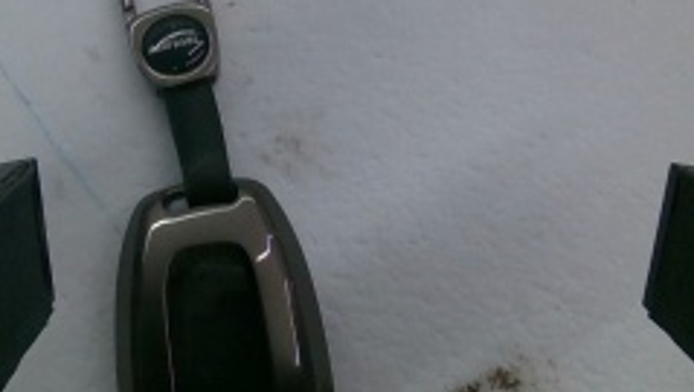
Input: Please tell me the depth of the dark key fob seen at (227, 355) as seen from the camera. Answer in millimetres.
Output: Approximately 123 millimetres.
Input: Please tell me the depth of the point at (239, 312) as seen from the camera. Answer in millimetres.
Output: Approximately 125 millimetres.
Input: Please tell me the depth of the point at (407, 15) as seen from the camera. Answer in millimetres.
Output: Approximately 161 millimetres.
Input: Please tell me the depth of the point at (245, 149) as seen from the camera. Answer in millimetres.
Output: Approximately 146 millimetres.
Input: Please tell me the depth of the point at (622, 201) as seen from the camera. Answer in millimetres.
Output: Approximately 157 millimetres.
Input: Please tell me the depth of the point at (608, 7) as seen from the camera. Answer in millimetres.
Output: Approximately 170 millimetres.
